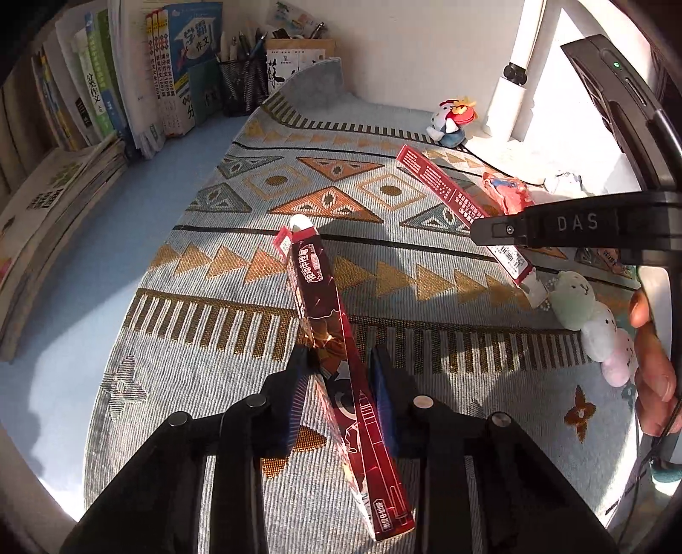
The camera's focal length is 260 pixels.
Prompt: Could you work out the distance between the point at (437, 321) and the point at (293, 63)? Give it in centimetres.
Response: 33.9

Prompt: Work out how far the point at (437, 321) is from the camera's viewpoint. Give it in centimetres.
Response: 14.7

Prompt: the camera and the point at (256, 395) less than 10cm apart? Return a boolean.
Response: true

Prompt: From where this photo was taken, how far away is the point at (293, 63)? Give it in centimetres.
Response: 24.2

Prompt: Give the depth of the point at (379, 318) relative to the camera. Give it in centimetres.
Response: 14.6

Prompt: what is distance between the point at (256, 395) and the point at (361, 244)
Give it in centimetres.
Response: 12.6

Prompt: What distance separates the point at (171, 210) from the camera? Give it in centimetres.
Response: 19.2

